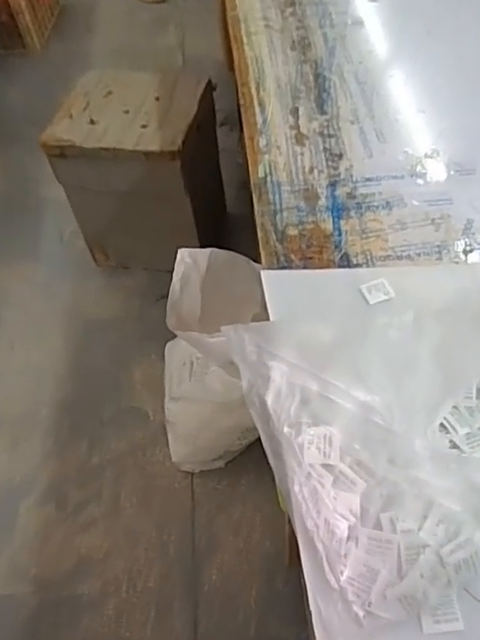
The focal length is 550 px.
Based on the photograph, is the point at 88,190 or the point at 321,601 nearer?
the point at 321,601

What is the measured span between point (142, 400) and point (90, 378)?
8.04 inches

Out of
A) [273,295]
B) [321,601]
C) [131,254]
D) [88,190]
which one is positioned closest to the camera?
[321,601]

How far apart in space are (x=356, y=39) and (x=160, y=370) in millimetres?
969

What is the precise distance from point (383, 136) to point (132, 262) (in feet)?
3.671

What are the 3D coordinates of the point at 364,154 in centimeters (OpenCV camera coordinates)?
(22.6, -28.8, 100.5)

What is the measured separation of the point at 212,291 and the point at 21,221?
61.63 inches

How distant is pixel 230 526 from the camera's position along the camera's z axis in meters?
1.324

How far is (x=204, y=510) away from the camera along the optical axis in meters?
1.358

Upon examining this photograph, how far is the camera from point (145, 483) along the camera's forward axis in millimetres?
1407

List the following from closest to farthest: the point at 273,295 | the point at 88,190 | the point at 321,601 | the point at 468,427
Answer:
the point at 321,601
the point at 468,427
the point at 273,295
the point at 88,190

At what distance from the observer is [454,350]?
621 mm

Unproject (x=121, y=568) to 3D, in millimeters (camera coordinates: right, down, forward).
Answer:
(-283, 603, 1280)

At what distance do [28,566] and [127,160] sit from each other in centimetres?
109.6

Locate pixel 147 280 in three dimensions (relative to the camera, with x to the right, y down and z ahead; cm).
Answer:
(-30.4, -11.9, 188.7)

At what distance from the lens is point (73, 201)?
5.798 ft

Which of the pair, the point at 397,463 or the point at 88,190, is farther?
the point at 88,190

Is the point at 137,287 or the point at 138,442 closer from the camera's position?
the point at 138,442

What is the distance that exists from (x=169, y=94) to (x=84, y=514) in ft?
4.046

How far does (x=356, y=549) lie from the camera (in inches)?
20.27

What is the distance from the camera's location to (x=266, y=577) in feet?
4.033

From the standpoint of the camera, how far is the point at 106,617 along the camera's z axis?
120.8 cm

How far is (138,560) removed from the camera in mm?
1290
